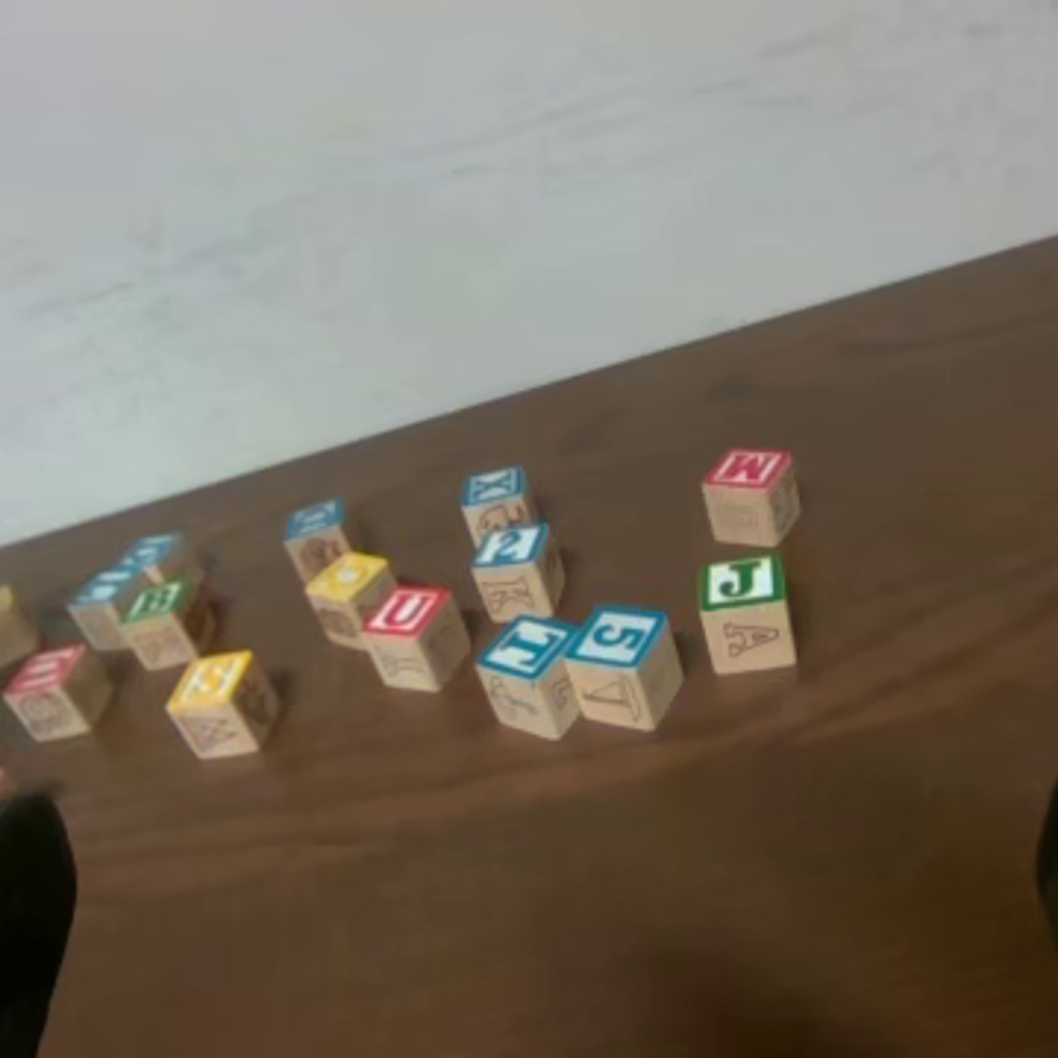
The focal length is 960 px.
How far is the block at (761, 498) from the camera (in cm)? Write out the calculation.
Physical size ≈ 3.9 cm
Edge pixels: (706, 498), (797, 498)
Apparent size = 797 − 706 = 91 px
Depth = focal length × physical size / apparent size = 960 × 3.9 / 91 = 41.1 cm
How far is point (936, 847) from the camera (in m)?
0.269
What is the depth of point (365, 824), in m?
0.341
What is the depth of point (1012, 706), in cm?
30.3
